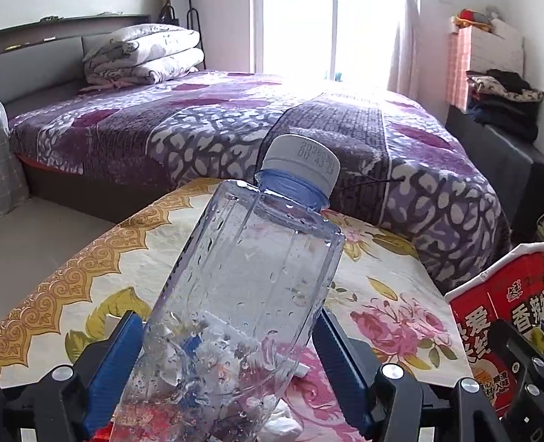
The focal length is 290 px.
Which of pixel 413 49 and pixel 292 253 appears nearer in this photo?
pixel 292 253

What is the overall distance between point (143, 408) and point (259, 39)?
2.83m

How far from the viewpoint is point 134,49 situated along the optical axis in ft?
4.15

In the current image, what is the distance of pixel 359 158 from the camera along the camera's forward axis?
1.791ft

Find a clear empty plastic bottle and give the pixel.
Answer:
[233,315]

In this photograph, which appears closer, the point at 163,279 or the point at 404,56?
the point at 163,279

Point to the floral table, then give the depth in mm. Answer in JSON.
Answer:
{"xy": [54, 306], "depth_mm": 289}

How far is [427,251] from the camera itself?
522 mm

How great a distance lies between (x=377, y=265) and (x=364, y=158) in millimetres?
231

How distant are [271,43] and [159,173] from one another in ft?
7.50

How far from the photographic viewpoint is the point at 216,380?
88 mm

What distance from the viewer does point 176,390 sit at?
8.7 centimetres

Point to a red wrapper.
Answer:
(99,440)

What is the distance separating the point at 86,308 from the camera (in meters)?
0.30

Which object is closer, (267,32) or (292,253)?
(292,253)

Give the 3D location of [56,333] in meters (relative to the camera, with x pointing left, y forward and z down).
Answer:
(0.254, 0.258, 0.133)

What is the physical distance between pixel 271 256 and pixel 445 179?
0.55 m

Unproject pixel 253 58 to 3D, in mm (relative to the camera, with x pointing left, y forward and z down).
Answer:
(121, 2423, -1515)

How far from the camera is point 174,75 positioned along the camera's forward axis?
1587 mm

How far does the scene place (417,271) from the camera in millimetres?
429
